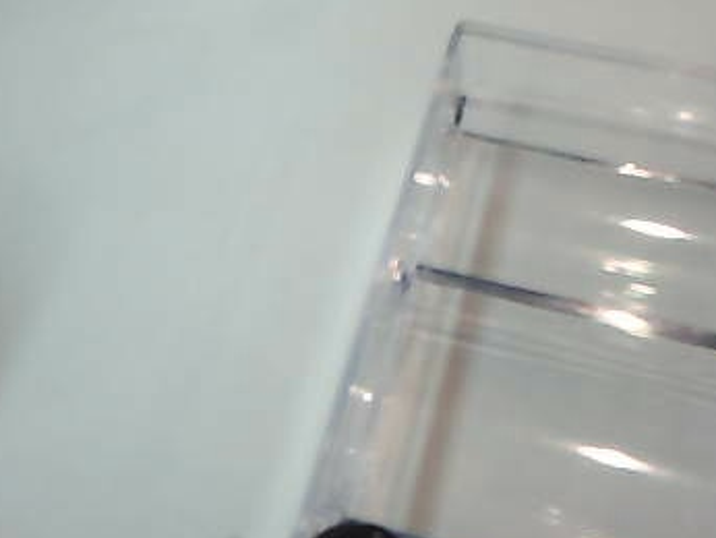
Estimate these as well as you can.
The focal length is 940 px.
Where along the depth axis is the spot at pixel (319, 100), counting from the camera in inches?
In camera coordinates, the spot at pixel (319, 100) has a depth of 7.2 in.
Work out how far the spot at pixel (241, 106) is from the camera's viewpoint. Answer in inches.
The range from the camera to the spot at pixel (241, 106) is 7.2 in.
Checking: how far is the spot at pixel (607, 433) from my camera right now in inches?
Measured from the camera, the spot at pixel (607, 433) is 5.8 in away.
Find the distance between the spot at pixel (568, 253) and the camera. Answer in inches.
The z-distance from the camera to the spot at pixel (568, 253) is 6.4 in.
So how far away from us is the spot at pixel (611, 224) in this picture in inches?
From the viewpoint of this photo, the spot at pixel (611, 224) is 6.5 in away.
